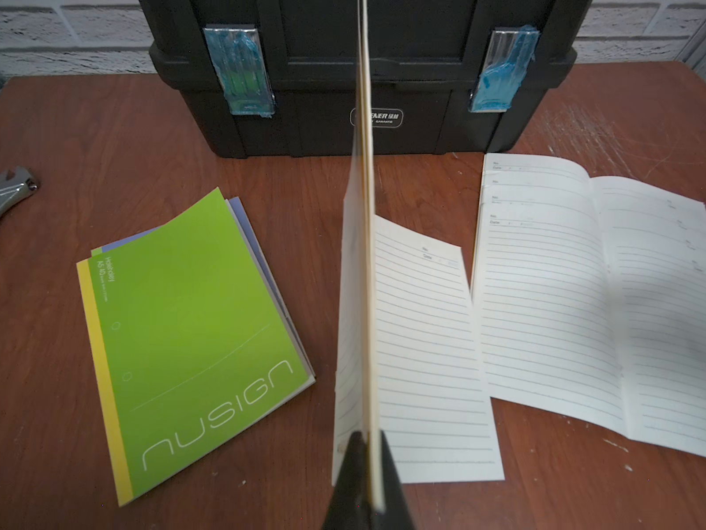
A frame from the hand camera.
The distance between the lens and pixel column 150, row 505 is 8.6in.
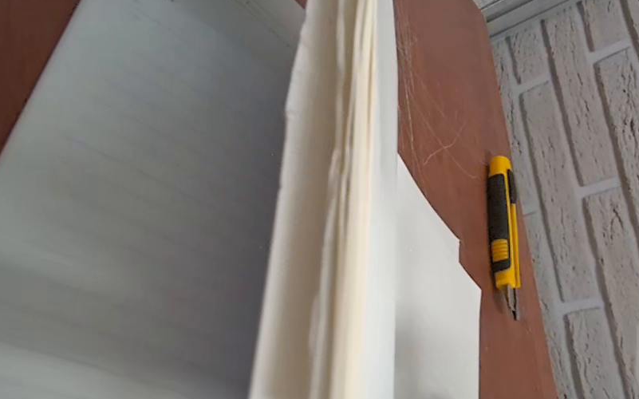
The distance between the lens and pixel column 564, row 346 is 22.4in.
